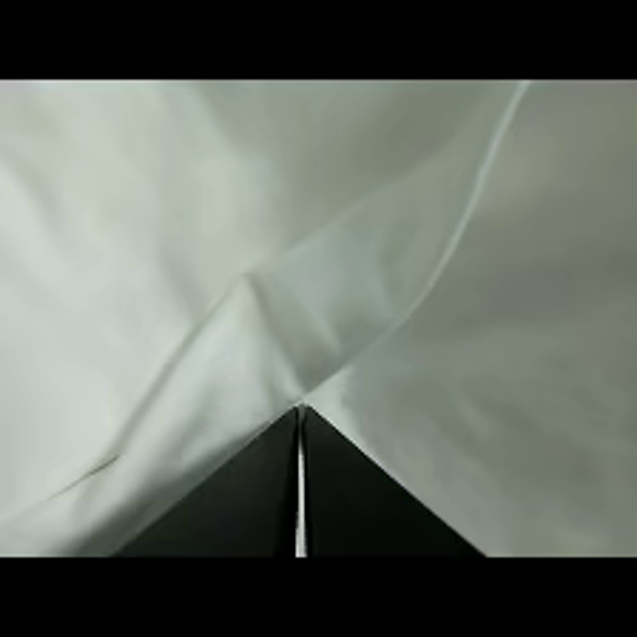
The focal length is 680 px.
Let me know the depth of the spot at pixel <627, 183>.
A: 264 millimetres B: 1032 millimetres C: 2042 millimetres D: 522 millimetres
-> A
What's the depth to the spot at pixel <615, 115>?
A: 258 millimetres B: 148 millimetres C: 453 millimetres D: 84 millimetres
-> A
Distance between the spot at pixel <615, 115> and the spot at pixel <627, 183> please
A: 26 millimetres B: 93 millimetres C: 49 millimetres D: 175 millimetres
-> A
